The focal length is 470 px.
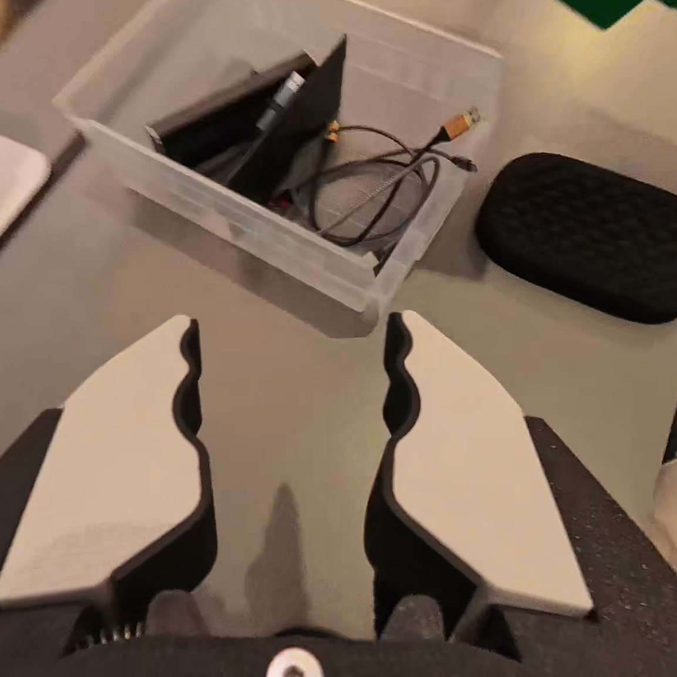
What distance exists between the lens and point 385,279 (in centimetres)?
37.1

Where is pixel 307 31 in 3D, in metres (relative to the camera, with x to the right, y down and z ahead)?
(-0.030, -0.281, 0.438)

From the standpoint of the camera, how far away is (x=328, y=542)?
0.339m

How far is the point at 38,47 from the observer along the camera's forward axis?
514mm

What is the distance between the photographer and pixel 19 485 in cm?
7.0

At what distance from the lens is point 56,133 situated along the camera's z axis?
1.539 ft

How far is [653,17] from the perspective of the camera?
542mm

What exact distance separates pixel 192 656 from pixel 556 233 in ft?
1.438

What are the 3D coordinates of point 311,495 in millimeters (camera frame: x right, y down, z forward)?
(-22, 118, 350)

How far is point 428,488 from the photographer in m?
0.077

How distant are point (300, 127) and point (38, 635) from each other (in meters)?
0.433

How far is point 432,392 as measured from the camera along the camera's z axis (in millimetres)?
99

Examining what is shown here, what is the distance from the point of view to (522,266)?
414mm

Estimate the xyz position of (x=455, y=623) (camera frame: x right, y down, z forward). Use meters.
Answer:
(0.016, 0.040, 0.067)
